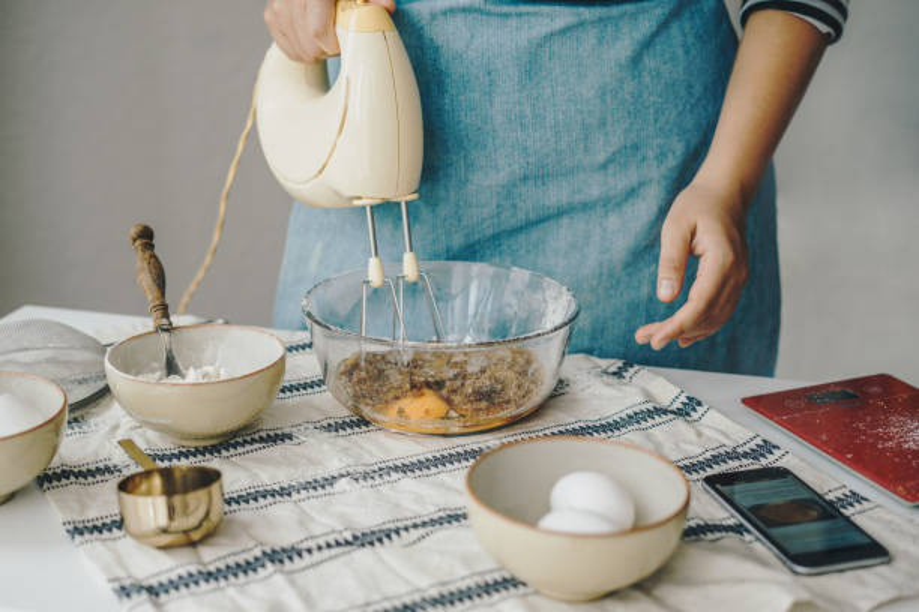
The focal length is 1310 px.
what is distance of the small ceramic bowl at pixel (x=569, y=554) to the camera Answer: 785 mm
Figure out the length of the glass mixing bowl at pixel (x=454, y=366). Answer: 200 mm
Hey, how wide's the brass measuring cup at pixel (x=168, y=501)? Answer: 72 mm
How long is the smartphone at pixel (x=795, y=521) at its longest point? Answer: 137 mm
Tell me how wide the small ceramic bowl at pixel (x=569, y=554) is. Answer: 136 mm
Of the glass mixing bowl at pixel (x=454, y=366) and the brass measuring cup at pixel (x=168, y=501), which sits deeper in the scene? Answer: The glass mixing bowl
